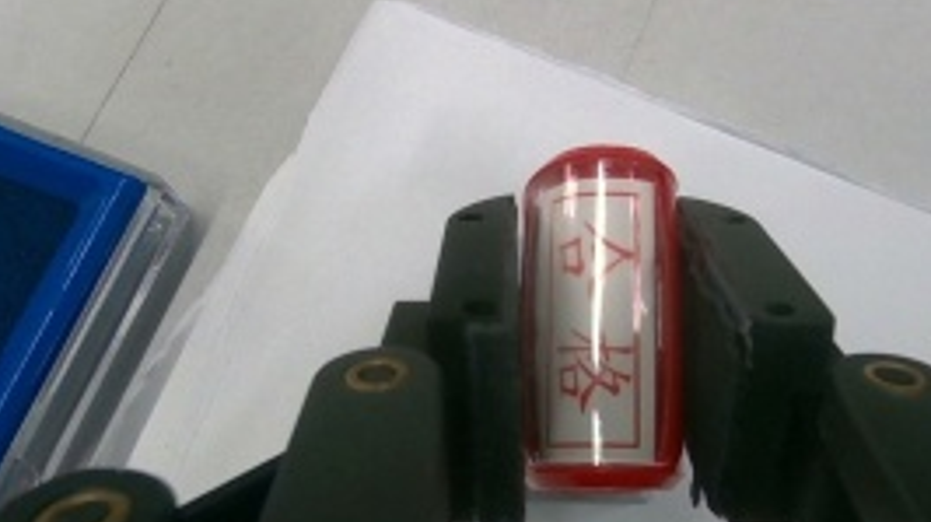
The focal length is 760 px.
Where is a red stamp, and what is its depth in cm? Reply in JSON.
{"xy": [596, 327], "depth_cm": 10.2}
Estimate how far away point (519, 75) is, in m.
0.15
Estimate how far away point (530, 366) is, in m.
0.10
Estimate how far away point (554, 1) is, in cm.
15.6
